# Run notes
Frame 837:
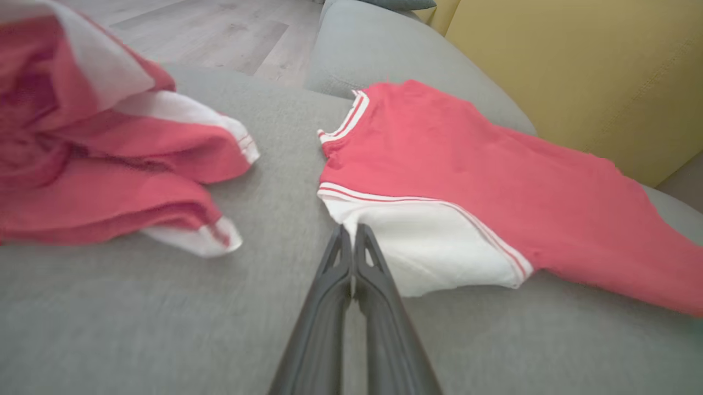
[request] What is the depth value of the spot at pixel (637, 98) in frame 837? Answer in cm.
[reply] That's 49.9 centimetres.
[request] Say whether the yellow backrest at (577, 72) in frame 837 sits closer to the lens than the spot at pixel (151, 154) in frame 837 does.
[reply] no
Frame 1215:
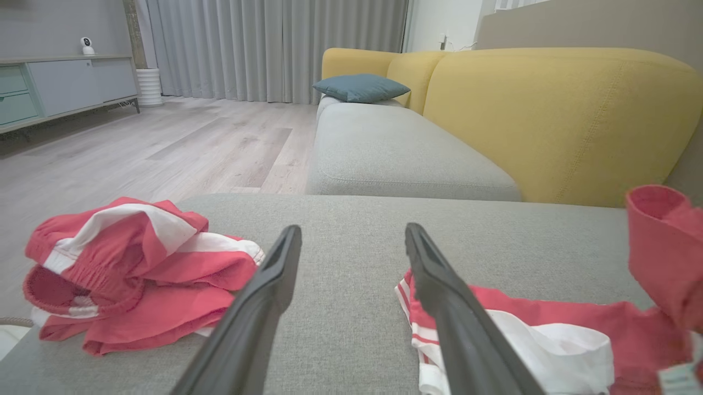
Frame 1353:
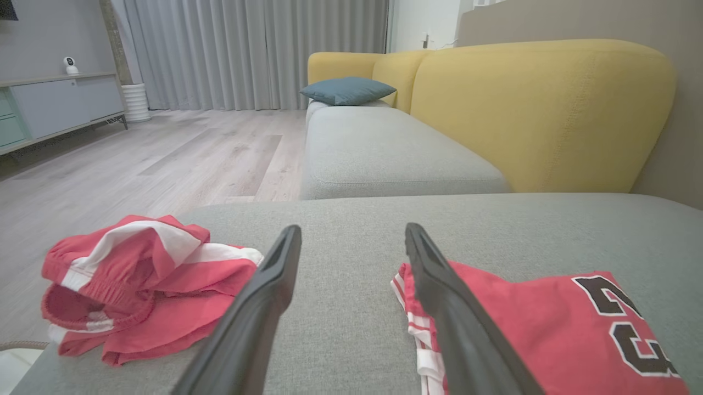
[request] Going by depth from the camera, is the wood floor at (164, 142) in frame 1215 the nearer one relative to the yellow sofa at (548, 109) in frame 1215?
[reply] no
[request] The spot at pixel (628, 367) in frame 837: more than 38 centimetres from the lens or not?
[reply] no
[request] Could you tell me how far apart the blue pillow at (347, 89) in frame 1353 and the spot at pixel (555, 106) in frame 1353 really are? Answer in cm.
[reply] 127.8 centimetres
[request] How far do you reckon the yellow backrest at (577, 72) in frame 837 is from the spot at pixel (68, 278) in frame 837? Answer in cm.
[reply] Just about 90.4 centimetres.
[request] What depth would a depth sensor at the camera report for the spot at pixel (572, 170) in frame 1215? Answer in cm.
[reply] It's roughly 62.5 centimetres from the lens.
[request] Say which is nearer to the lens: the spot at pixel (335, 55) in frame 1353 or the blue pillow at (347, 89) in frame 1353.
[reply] It's the blue pillow at (347, 89) in frame 1353.
